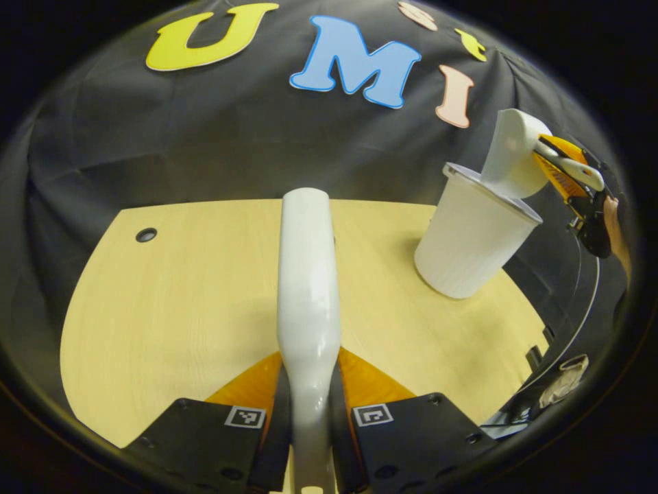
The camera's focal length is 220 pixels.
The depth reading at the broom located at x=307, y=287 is 118 millimeters.
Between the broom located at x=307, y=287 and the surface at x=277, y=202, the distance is 481 millimeters.
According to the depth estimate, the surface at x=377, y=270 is 410 millimeters from the camera.
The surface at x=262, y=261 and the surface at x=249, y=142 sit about 356 millimeters from each other.
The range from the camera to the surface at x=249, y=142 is 470 millimeters.
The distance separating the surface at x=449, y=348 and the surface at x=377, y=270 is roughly 215 millimeters.
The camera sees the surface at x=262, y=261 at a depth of 364 millimeters.
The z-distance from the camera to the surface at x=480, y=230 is 302 millimeters.
